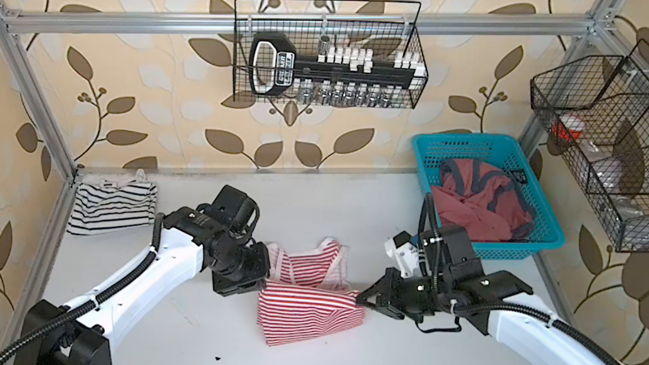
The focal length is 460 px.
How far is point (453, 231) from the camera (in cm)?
66.0
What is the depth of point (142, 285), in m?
0.520
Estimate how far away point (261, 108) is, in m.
1.117
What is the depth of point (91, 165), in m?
1.266
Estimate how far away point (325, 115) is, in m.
1.132
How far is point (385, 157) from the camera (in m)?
1.228
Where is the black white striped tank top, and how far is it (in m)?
(104, 205), 1.122 m
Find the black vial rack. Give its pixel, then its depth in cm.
(340, 76), 84.9 cm
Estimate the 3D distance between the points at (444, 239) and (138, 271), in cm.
42.6
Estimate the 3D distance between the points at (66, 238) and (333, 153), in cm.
70.4
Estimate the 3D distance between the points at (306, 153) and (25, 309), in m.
0.772
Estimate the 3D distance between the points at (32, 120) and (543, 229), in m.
1.193
